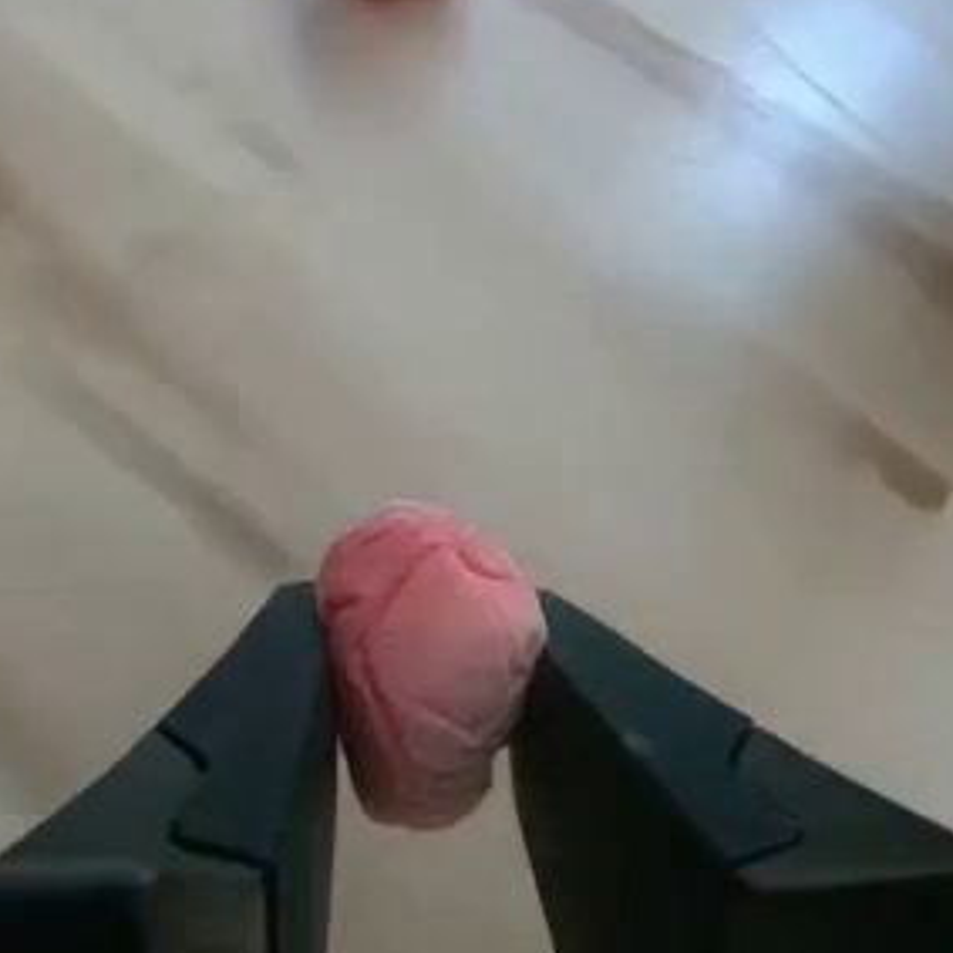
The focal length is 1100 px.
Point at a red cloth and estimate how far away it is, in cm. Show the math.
Pixel: (425, 597)
Endpoints: (413, 503), (465, 812)
Size in the image = √((465 - 413)² + (812 - 503)²) = 313 px
True size ≈ 2.7 cm
Depth = focal length · true size / size in the image = 1100 · 2.7 / 313 = 9.5 cm
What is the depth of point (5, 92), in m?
0.177
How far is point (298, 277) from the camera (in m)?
0.173
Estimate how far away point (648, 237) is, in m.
0.188
